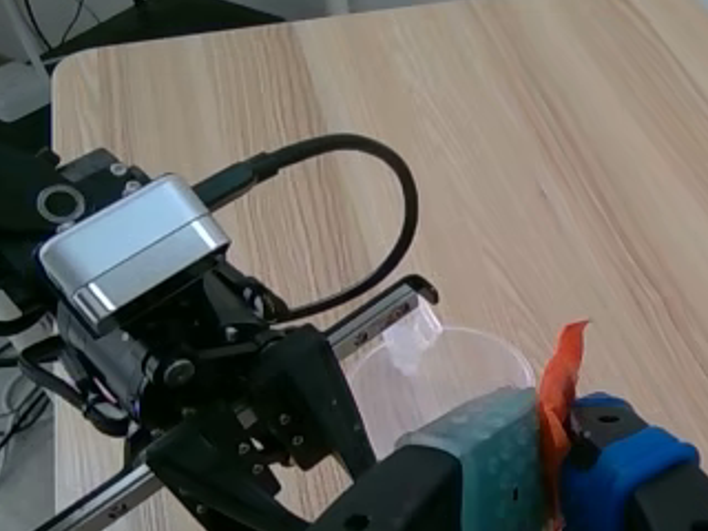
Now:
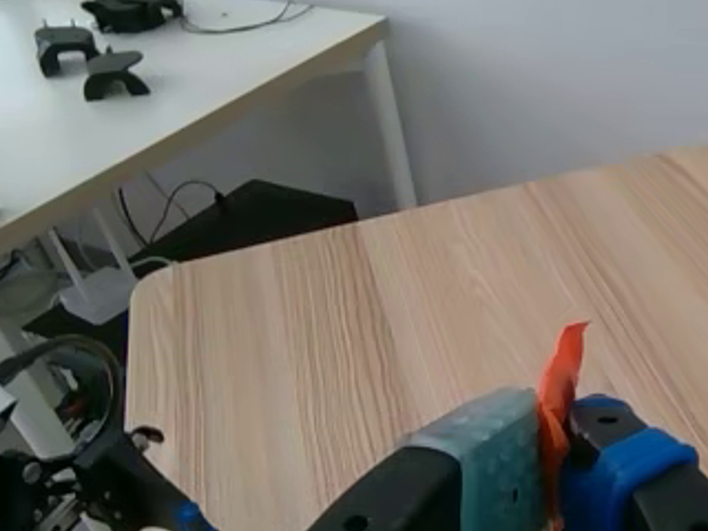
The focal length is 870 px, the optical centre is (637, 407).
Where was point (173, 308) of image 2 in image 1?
[99, 90]
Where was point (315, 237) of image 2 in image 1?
[249, 33]
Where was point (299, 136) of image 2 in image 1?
out of view
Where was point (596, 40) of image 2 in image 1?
out of view
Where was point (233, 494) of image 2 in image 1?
hidden
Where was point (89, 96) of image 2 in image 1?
out of view
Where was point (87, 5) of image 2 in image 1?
out of view
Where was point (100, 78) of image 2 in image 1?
out of view
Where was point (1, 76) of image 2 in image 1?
out of view
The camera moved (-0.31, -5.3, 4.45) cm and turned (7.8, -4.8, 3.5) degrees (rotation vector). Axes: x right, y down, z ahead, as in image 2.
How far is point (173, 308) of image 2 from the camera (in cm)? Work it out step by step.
Same point in image 1: (99, 90)
Lens distortion: too large to triangulate
Depth by eye ~ 73.0 cm
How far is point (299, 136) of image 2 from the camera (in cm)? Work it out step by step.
Same point in image 1: out of view, so can't triangulate
Depth by eye ~ 141.1 cm
